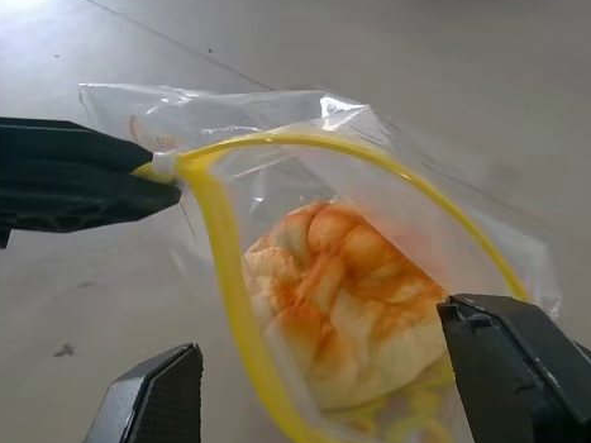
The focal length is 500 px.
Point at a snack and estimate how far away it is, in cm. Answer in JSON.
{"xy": [334, 290], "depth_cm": 19.0}
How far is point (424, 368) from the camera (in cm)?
17.8
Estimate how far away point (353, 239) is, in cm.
19.4
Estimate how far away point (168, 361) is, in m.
0.089
